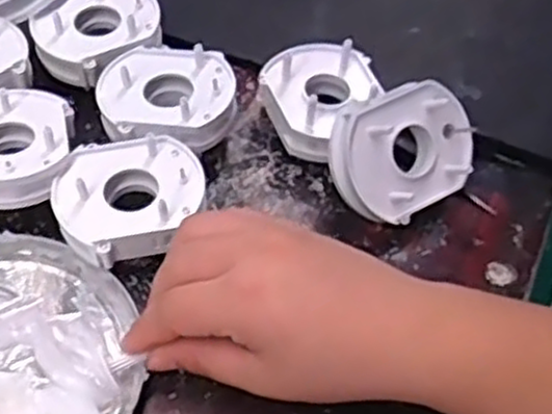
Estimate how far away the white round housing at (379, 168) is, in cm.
39.2
